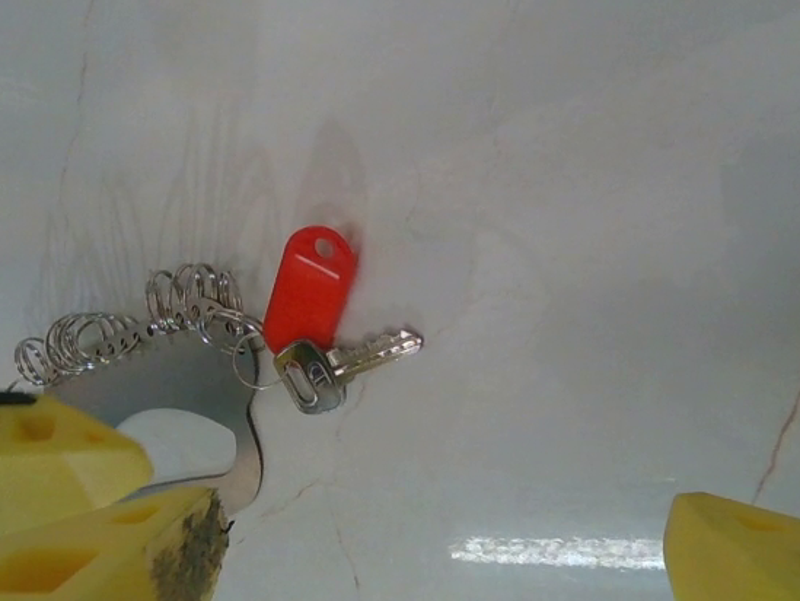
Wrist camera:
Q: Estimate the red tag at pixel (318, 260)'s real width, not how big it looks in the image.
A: About 2.2 cm.
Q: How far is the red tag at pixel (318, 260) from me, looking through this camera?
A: About 16.3 cm.
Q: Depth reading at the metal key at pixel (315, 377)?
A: About 17.7 cm.
